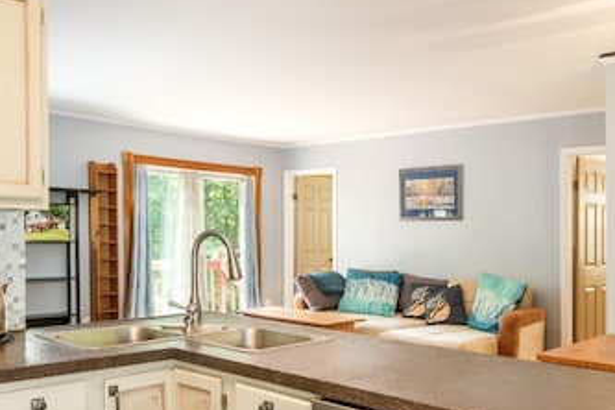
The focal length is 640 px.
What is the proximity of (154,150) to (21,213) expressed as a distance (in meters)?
4.25

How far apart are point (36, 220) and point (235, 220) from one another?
2480mm

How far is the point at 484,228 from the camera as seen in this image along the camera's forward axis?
6260mm

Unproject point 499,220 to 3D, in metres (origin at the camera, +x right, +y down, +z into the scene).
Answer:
(1.83, 0.16, 6.17)

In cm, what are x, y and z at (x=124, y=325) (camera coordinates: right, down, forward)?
(-77, 51, 261)

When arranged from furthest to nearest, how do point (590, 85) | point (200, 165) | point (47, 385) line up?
point (200, 165)
point (590, 85)
point (47, 385)

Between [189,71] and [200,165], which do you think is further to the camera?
[200,165]

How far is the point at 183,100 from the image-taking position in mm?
5325

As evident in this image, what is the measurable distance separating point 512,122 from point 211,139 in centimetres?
318

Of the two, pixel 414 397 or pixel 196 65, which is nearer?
pixel 414 397

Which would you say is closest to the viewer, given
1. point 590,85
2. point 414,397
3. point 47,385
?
point 414,397

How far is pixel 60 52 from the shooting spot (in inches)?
156

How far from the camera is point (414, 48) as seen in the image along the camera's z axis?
3914mm

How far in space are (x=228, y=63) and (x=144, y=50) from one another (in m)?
0.56

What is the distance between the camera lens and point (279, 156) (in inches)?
314

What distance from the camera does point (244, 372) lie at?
181 centimetres

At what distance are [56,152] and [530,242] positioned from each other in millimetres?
4445

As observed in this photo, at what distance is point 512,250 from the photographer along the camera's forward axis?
6057 mm

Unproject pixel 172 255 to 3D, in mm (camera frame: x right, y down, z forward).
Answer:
(-1477, 559, 6854)

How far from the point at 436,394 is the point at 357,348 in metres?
0.67

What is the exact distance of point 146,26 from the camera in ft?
11.5

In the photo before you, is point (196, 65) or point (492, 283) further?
point (492, 283)

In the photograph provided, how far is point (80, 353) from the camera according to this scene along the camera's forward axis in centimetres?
193
